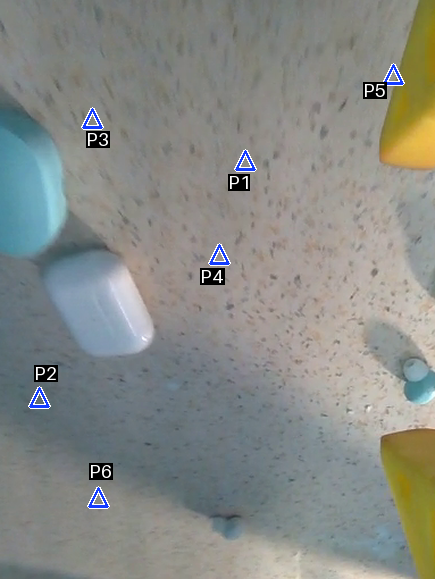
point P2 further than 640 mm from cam No.
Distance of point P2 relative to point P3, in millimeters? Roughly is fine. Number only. 191
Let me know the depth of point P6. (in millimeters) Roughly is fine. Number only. 359
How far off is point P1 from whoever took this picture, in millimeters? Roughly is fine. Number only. 190
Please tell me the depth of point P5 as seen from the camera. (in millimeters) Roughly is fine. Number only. 164
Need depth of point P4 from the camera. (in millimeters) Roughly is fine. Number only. 217
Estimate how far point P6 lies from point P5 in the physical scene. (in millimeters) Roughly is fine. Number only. 356
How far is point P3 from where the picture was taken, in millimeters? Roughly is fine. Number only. 190
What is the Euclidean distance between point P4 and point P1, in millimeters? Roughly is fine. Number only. 48
